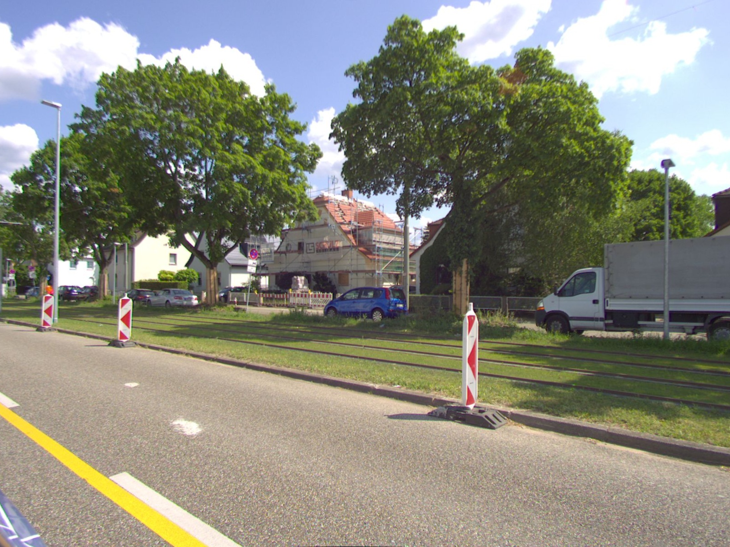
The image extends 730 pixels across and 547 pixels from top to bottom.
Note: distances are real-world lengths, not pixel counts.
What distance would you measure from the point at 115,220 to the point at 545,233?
102ft

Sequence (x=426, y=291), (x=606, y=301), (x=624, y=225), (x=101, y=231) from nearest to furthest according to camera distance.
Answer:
(x=606, y=301), (x=624, y=225), (x=426, y=291), (x=101, y=231)

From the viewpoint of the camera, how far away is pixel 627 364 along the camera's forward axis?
9.06 metres

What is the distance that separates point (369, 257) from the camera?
37059 millimetres

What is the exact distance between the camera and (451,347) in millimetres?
11549

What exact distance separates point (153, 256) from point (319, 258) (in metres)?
33.3

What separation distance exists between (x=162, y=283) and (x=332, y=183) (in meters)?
24.0

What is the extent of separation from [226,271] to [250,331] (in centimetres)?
3619

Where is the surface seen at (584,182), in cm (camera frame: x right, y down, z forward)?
(676, -272, 1417)

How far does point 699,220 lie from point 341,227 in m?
32.6

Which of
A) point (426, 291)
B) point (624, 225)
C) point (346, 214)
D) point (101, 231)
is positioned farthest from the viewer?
point (346, 214)

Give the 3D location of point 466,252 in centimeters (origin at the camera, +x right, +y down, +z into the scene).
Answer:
(362, -72, 1644)

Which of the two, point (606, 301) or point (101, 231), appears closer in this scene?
point (606, 301)

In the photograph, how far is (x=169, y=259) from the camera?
63271 mm

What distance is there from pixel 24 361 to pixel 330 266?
31469mm

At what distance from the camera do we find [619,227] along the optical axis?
2115cm

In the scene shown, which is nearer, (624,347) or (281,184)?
(624,347)

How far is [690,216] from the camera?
3889 centimetres

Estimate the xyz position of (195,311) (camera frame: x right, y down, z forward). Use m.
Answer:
(-10.01, 2.16, 26.53)

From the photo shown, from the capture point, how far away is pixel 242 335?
570 inches

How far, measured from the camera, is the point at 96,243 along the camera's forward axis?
134ft

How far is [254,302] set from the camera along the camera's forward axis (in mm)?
37285

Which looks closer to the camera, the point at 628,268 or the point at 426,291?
the point at 628,268
